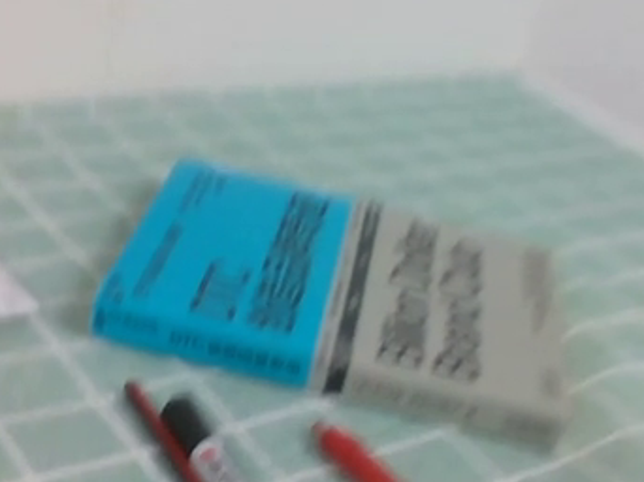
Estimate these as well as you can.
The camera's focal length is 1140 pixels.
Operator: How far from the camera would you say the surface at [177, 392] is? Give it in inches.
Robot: The depth is 20.8in.
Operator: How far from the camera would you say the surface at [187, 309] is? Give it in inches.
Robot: The depth is 21.6in.
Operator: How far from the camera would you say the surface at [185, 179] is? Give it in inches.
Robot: The depth is 26.6in.
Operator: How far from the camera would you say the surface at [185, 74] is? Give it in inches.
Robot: The depth is 34.3in.
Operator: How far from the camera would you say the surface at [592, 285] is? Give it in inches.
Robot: The depth is 28.4in.
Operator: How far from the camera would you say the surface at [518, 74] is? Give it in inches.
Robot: The depth is 42.8in.
